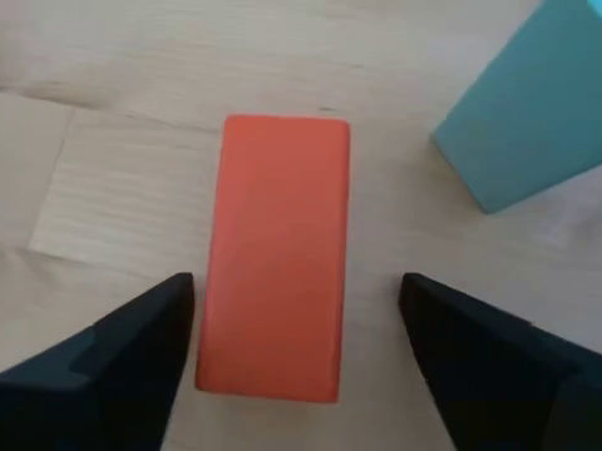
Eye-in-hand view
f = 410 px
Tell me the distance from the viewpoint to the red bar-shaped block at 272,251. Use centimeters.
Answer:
9.3 cm
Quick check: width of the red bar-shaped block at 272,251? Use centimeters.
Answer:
3.1 cm
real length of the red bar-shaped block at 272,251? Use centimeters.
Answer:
6.5 cm
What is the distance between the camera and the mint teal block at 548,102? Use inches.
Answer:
3.1 in
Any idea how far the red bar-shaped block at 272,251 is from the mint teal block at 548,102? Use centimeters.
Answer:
6.4 cm
